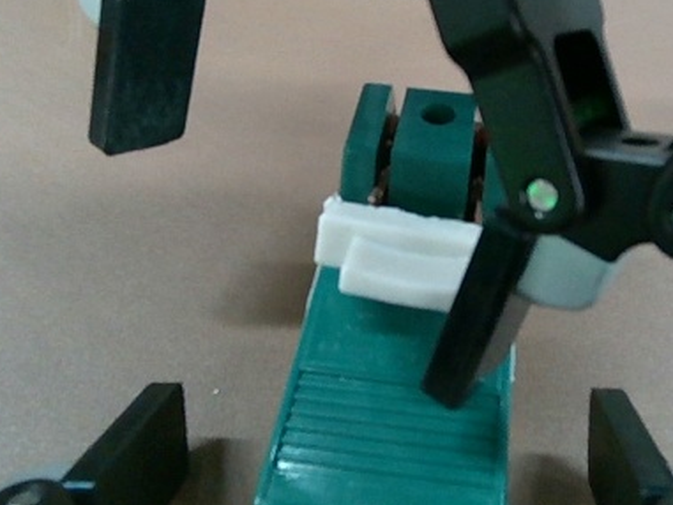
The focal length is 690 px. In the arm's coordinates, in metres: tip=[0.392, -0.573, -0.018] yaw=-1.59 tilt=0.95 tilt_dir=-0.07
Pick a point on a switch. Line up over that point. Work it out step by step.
Switch: at (393, 428)
Going straight down, the gripper lands at: (388, 427)
Gap right in the picture ≈ 0.001 m
Gap up in the picture ≈ -0.022 m
Picture right, in the arm's axes = (cos(yaw), sin(yaw)) = (cos(-1.59), sin(-1.59)) = (-0.019, -1.000)
Picture up, in the arm's axes = (-sin(yaw), cos(yaw)) = (1.000, -0.019)
Move = gap right × picture right + gap up × picture up = 0.001 × (-0.019, -1.000) + (-0.022) × (1.000, -0.019) = (-0.022, -0.001) m
Goal = tip + move = (0.392, -0.573) + (-0.022, -0.001) = (0.370, -0.574) m
Length of the move = √((-0.022)² + (-0.001)²) = 0.022 m
Lined up to begin with (within 0.02 m)? 0.022 ≥ 0.02, so no
